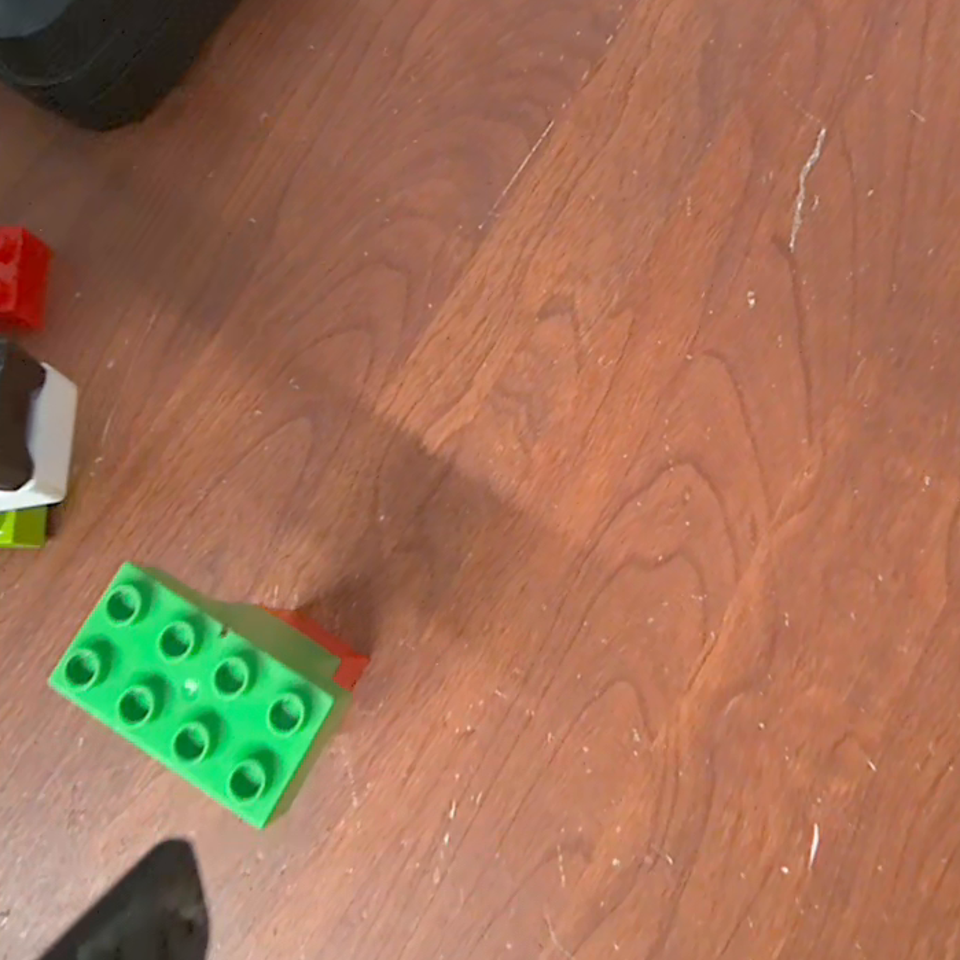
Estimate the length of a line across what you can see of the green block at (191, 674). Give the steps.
Actual span ~ 6.3 cm
Endpoints: (93, 610), (311, 753)
Span in pixels = sqrt((311 - 93)**2 + (753 - 610)**2) = 261 px
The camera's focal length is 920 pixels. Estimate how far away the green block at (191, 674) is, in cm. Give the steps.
Depth = focal length * actual span / span in pixels = 920 * 6.3 / 261 = 22.2 cm
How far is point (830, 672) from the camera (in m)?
0.32
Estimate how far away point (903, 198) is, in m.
0.37
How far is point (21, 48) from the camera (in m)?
0.31
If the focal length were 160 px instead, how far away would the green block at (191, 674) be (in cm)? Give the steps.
Depth = focal length * actual span / span in pixels = 160 * 6.3 / 261 = 3.9 cm
